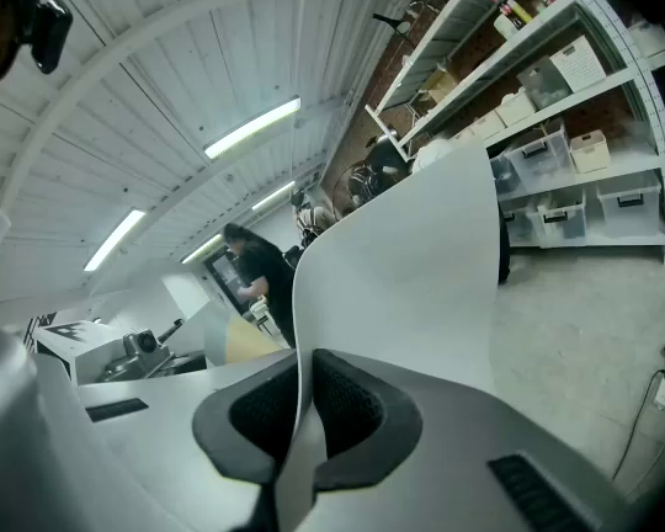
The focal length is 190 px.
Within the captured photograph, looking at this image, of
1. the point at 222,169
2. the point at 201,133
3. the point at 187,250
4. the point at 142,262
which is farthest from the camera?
the point at 187,250

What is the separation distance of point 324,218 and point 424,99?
153.2 centimetres

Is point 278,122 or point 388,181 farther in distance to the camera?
point 278,122

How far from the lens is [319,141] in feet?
12.169

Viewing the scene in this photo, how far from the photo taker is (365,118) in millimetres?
2585

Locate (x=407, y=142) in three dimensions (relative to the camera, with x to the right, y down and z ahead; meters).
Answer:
(0.792, -1.258, 1.653)

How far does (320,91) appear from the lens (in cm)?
214.0

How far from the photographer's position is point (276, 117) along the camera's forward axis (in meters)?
1.678

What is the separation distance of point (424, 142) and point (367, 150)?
138.3 centimetres

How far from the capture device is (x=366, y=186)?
6.306 feet

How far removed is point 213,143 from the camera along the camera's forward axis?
1.437m

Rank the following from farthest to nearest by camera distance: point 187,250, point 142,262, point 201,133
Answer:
point 187,250
point 142,262
point 201,133

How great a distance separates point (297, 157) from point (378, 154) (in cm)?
220.8

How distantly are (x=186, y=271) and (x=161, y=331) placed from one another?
174.6 centimetres

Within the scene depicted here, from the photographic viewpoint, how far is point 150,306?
10.081ft

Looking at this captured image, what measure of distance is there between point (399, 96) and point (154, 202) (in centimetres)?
341.1

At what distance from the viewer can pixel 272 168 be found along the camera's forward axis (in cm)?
360.4

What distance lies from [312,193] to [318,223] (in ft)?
11.107

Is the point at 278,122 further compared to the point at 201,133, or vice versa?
the point at 278,122

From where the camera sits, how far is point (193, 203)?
2.741 meters

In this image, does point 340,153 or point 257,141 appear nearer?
point 257,141

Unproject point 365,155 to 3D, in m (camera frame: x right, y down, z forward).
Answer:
(0.665, -2.119, 3.277)

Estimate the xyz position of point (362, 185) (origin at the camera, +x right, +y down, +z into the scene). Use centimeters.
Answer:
(34.4, -88.7, 195.7)
